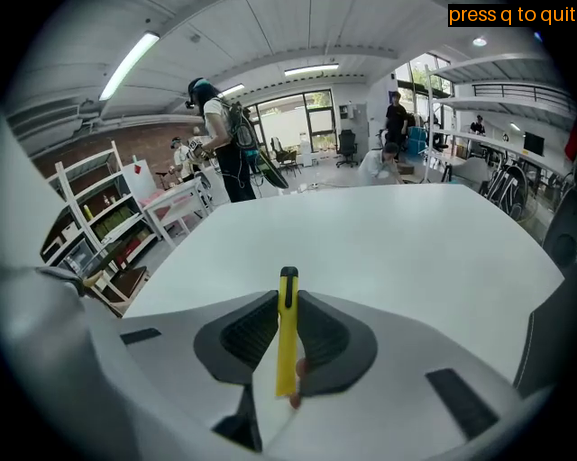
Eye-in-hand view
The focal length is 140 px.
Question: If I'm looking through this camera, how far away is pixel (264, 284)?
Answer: 0.5 ft

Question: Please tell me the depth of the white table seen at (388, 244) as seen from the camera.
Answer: 0.5 ft

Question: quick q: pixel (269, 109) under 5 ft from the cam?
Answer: no

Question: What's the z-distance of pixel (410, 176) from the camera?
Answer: 7.8 ft

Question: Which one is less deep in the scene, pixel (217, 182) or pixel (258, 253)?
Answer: pixel (258, 253)

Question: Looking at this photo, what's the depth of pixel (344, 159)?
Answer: 12.4 ft

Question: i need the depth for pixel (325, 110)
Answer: 11.9 ft

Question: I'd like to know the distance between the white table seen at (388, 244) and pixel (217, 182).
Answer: 14.8 ft

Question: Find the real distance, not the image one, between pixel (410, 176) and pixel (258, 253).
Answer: 12.1 ft

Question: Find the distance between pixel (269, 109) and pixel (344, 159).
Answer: 10.0 ft

